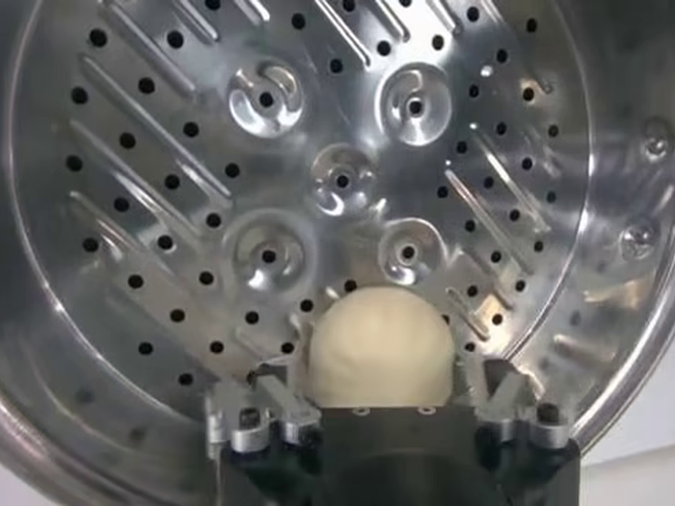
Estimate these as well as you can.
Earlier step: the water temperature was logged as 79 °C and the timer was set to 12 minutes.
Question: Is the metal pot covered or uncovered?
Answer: Uncovered, open at the top

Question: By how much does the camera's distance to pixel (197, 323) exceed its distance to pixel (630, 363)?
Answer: Roughly 3.5 cm

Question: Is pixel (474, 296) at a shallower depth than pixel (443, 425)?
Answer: No

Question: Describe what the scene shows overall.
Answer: The camera looks down into a shiny metal pot whose base has many small holes, raised ridges and round dimples. A smooth cream-coloured rounded item, which looks like a bun, is near a black gripper with metal parts at the bottom of the view.

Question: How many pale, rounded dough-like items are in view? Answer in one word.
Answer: One

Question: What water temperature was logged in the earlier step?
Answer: The water temperature was logged as 79 °C.

